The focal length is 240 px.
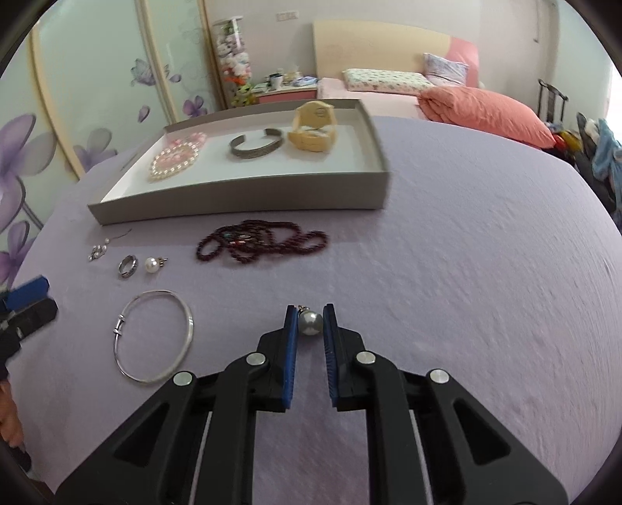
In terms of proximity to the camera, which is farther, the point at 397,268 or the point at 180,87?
the point at 180,87

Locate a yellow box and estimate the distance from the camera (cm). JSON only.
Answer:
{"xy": [313, 125], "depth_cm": 27.9}

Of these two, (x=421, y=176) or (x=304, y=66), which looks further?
(x=304, y=66)

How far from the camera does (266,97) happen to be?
61.27 inches

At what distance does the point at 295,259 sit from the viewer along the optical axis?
0.159m

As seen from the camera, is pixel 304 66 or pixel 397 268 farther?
pixel 304 66

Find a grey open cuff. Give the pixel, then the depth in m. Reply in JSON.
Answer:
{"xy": [255, 145], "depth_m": 0.271}

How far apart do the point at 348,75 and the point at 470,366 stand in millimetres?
1918

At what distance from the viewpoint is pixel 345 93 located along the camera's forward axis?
1.338 metres

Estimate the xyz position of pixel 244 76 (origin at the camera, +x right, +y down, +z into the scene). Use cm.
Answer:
(-54.6, -145.8, 153.7)

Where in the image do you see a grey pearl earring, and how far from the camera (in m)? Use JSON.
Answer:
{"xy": [310, 322], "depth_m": 0.123}

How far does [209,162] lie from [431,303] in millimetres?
274

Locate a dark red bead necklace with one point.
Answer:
[262,241]

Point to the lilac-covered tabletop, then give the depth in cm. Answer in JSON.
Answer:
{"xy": [447, 241], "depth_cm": 15.8}

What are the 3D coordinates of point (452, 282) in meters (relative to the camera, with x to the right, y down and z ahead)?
(0.093, 0.020, 0.136)

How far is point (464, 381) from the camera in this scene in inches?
3.82

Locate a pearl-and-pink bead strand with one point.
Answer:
(172, 163)

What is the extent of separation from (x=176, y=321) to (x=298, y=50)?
7.221ft

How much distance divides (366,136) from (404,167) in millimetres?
59

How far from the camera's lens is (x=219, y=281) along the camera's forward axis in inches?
6.02

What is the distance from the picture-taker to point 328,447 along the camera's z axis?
3.41 inches

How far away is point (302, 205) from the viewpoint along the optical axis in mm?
181

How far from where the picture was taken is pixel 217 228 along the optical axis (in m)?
0.185
